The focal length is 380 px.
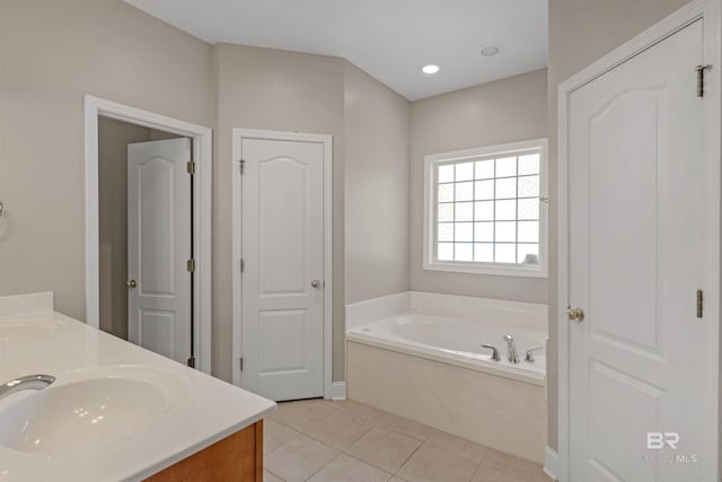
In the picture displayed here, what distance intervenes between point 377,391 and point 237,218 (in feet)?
5.39

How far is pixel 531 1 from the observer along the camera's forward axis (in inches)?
90.3

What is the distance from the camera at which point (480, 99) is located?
3.44 meters

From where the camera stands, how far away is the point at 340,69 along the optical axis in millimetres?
2984

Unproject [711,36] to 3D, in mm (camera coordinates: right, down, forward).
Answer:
(1112, -648, 1201)

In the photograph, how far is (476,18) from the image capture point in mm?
2463

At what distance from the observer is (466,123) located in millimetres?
3525

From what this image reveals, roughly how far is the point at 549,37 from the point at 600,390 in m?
1.78

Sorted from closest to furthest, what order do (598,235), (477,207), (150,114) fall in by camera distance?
(598,235)
(150,114)
(477,207)

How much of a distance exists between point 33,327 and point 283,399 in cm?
174

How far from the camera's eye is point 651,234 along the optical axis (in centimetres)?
144

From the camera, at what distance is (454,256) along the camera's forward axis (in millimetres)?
3729

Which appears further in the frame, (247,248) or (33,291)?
(247,248)

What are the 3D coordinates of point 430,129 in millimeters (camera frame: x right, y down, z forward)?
(688, -1108, 3754)

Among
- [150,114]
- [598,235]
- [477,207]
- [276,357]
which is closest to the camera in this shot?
[598,235]

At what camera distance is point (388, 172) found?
3.57 meters

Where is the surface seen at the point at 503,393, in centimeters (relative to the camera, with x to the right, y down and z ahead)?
(85, 91, 226)

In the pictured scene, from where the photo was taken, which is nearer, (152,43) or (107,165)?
(152,43)

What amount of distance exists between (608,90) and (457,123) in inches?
79.0

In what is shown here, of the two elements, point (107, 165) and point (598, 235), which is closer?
point (598, 235)

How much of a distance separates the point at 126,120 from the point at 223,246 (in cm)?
99

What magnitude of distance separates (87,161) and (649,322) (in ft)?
9.15

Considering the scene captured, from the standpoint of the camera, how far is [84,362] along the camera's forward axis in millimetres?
1121
